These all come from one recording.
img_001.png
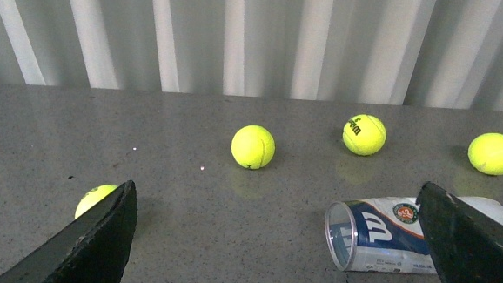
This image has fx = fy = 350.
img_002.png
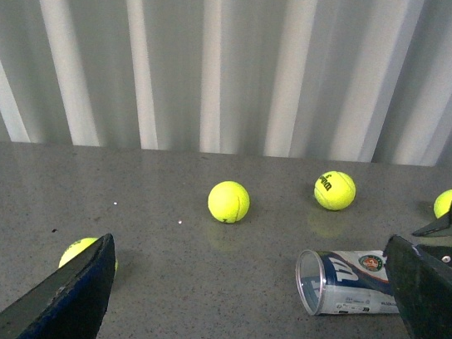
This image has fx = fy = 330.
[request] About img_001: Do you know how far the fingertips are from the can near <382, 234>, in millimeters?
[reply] 311 mm
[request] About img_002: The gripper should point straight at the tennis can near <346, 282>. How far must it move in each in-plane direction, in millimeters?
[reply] right by 135 mm, down by 213 mm
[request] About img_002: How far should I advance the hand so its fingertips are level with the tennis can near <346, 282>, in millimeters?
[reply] 183 mm
